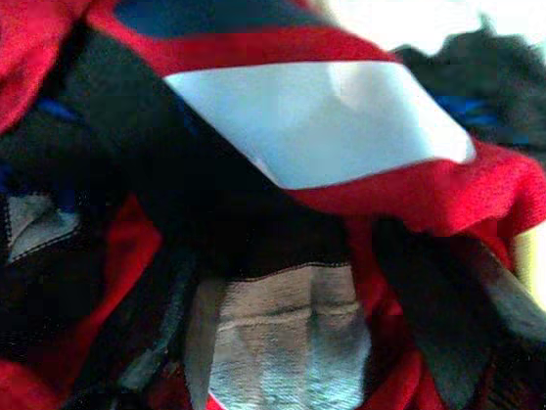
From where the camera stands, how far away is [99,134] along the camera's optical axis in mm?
86

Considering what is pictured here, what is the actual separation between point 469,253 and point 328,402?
0.05 metres

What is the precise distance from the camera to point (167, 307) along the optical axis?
0.209 feet

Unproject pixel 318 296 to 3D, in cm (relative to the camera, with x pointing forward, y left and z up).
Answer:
(9.5, -1.1, -2.2)

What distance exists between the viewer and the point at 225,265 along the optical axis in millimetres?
87

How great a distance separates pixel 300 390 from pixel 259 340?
0.02m

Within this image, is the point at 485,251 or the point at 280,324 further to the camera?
the point at 280,324

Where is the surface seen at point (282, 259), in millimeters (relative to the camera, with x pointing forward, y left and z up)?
(90, -2, -12)

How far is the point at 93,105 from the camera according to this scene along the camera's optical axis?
8.5 cm

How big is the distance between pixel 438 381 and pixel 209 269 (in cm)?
4.7

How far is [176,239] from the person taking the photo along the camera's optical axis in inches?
3.14

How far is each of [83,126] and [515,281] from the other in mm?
89

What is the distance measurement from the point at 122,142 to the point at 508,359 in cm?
8.0

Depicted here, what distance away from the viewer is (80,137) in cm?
8.6

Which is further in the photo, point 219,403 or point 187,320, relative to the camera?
point 219,403

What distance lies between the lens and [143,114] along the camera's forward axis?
8.3 cm

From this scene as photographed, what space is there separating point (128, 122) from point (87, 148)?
0.01m

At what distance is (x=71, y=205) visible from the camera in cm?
9.1

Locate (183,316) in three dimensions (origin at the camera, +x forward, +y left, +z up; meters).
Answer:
(0.062, 0.014, -0.017)

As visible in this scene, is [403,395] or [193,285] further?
[403,395]

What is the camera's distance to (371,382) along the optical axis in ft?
0.33
